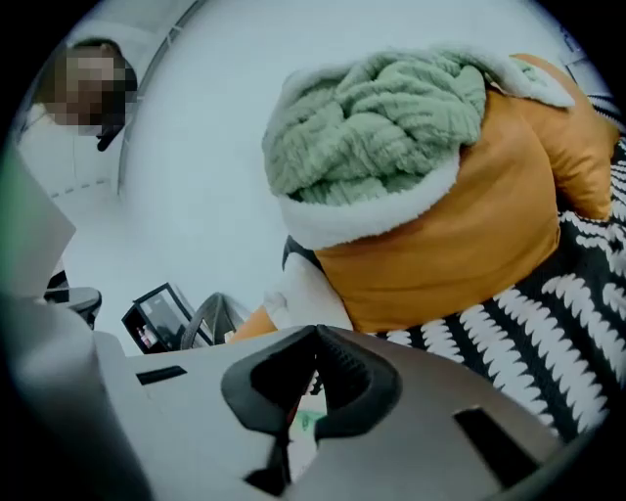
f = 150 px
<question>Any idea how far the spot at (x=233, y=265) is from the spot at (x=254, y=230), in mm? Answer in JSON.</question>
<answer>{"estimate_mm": 269}</answer>
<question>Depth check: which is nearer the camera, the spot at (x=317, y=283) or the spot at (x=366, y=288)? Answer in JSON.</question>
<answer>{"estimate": "spot at (x=366, y=288)"}</answer>
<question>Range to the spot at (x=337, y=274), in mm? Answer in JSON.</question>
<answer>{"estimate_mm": 269}</answer>
